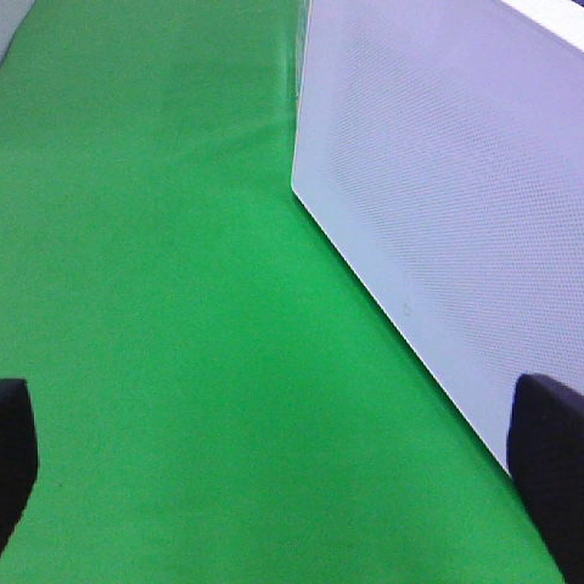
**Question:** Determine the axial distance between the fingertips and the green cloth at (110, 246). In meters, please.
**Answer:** 0.369 meters

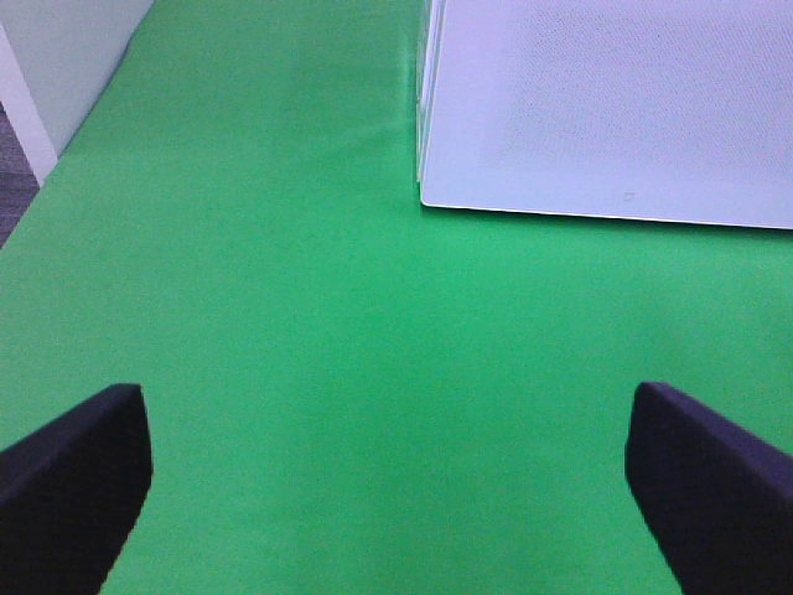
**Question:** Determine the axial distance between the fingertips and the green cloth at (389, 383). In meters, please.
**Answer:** 0.243 meters

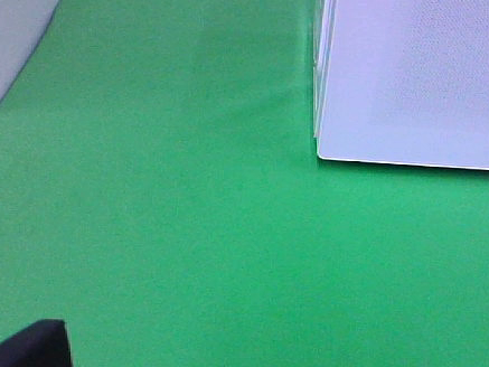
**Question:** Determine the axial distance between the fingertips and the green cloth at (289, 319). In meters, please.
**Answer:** 0.243 meters

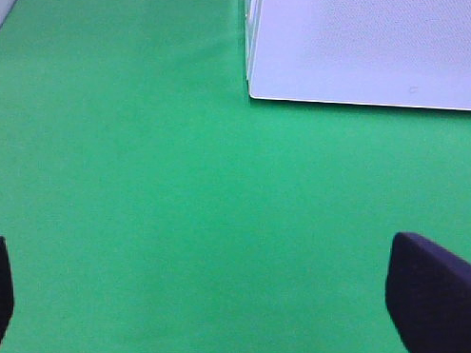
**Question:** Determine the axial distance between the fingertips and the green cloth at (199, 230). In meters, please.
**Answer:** 0.266 meters

